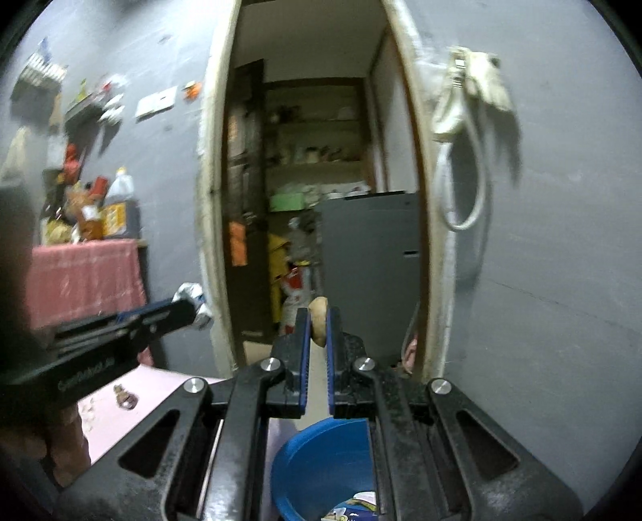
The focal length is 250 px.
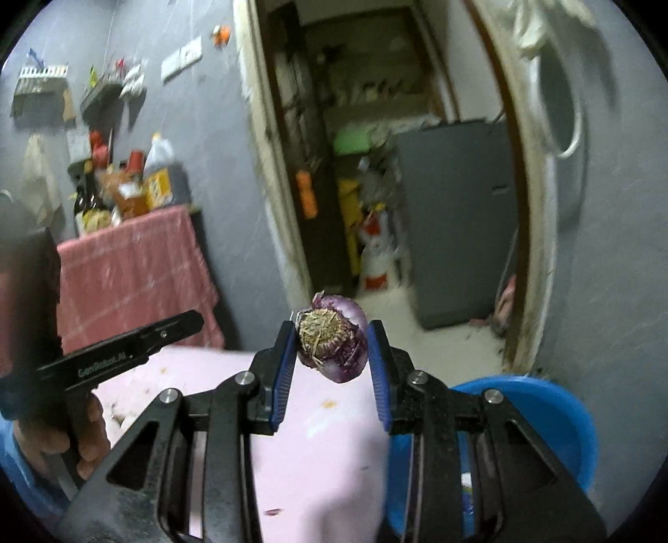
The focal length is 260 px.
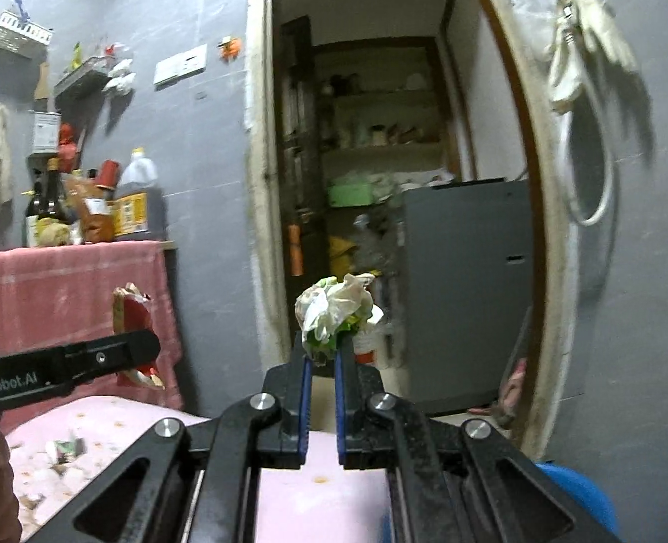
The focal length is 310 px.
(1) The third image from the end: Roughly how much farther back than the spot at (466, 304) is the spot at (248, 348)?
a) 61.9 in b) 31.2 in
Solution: b
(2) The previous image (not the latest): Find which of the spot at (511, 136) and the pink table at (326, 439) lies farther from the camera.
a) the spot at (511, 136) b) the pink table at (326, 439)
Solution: a
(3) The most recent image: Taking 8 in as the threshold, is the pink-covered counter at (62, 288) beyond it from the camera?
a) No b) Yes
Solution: b
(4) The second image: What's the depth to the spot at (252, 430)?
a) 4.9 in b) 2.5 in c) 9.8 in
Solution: b
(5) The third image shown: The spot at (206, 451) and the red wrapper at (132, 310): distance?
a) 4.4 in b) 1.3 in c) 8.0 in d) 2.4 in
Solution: a
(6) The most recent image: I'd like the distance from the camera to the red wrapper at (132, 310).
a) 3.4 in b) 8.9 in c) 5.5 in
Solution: c
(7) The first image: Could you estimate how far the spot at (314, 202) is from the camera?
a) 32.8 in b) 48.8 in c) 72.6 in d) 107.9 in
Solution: c
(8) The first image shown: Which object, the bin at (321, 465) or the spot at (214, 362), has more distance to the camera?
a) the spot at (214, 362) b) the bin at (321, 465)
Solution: a
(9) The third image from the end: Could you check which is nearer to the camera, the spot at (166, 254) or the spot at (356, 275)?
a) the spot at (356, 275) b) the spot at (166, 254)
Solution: b
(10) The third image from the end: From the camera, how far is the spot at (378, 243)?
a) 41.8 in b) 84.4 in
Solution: a
